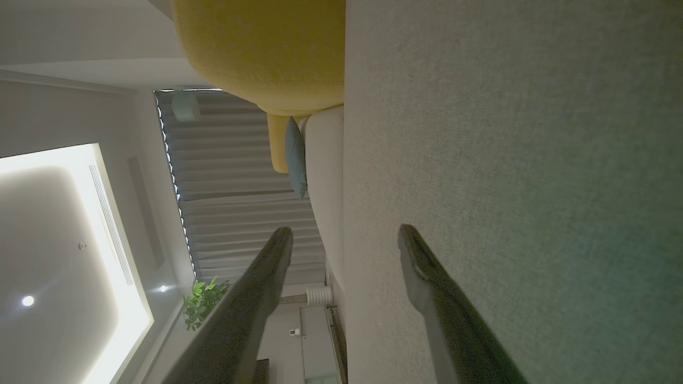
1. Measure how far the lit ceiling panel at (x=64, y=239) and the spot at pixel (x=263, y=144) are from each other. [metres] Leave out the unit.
2.31
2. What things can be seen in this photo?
A sofa-like surface, yellow upholstery, a cushion, curtains, a green plant, a lit ceiling and two gripper fingers are in view.
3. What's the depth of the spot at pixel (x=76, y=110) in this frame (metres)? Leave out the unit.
2.32
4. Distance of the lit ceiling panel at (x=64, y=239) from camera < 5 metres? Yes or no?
Yes.
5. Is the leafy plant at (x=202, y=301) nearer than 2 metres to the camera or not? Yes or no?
No.
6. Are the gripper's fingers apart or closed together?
Apart
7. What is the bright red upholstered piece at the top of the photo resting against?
The upholstered piece at the top is yellow, not red, and it sits against the grey-beige fabric surface.
